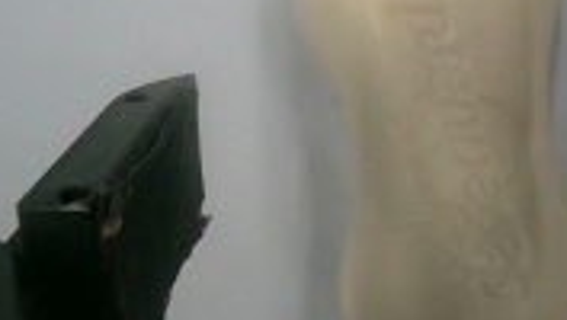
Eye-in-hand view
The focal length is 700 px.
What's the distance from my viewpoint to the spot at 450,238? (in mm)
Around 125 millimeters
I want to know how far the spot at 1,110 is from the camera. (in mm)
Around 158 millimeters
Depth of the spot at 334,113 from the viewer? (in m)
Around 0.154 meters
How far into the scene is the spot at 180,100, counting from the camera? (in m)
Around 0.100 meters
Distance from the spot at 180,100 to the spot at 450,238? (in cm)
Around 5.6 centimeters
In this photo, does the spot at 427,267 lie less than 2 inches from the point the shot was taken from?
No
